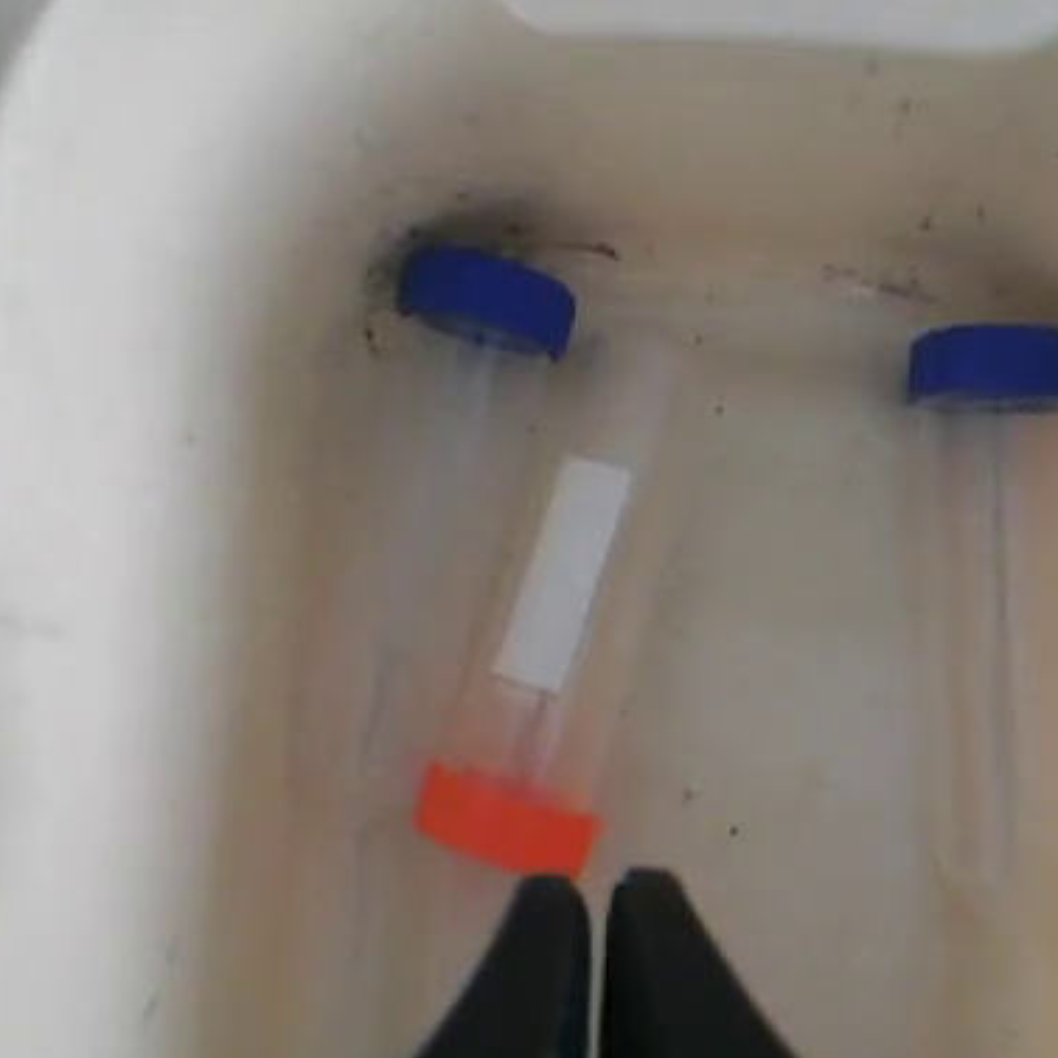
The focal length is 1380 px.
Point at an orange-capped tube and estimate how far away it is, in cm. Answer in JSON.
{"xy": [503, 812], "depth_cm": 26.0}
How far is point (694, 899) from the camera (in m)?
0.281
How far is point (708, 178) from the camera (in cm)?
25.1
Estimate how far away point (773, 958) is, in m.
0.280
